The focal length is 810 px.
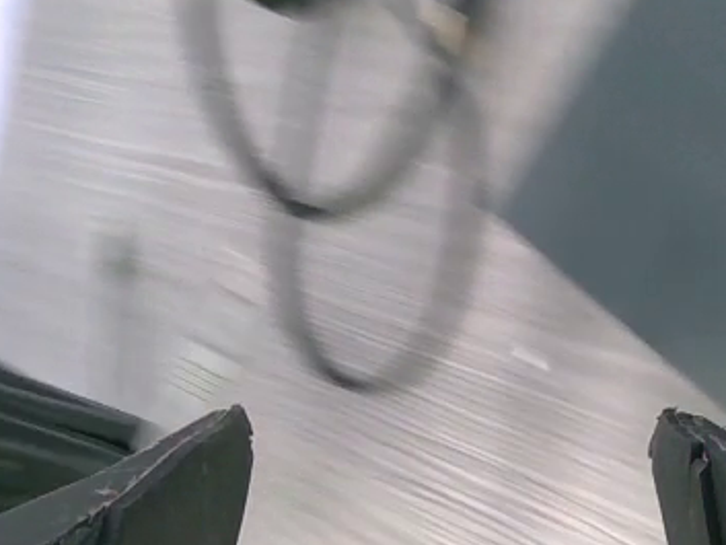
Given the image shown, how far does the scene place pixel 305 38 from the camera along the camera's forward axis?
16.22 inches

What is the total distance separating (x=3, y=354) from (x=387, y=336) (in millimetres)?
405

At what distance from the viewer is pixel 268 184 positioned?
417 millimetres

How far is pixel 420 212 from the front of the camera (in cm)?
33.7

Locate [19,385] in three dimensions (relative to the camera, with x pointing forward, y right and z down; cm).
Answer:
(22.8, -9.2, 3.1)

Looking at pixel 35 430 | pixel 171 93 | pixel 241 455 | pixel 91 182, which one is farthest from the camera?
pixel 91 182

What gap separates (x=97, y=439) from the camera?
23.1cm

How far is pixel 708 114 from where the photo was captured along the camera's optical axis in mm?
224

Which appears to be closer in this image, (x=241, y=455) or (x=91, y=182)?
(x=241, y=455)

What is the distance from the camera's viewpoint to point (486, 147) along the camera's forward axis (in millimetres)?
316

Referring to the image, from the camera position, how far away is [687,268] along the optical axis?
0.726 feet

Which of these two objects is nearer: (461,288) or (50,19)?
(461,288)

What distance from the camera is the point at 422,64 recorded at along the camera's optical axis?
349 mm

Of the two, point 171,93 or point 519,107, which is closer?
point 519,107

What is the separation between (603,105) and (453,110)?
0.091m

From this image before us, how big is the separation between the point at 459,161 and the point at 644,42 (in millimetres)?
98

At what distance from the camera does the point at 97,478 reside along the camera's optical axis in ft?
0.365

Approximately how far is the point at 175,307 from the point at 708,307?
0.320m

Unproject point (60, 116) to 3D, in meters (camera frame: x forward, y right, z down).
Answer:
(0.613, -0.212, -0.110)

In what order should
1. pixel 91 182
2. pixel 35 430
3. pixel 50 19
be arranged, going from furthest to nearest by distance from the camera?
1. pixel 50 19
2. pixel 91 182
3. pixel 35 430

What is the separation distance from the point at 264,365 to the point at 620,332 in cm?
19.4

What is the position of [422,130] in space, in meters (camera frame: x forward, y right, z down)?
(0.342, 0.026, -0.059)

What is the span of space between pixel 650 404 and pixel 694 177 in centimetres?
7.4
